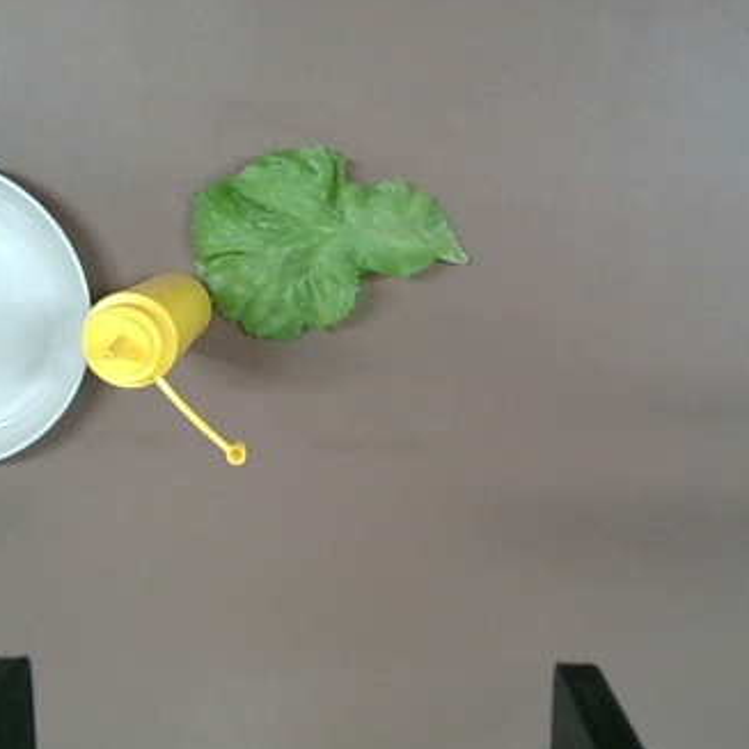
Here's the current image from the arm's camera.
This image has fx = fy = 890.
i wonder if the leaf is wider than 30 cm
nope
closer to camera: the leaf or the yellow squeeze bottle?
the yellow squeeze bottle
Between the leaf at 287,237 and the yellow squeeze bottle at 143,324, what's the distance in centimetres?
15.4 cm
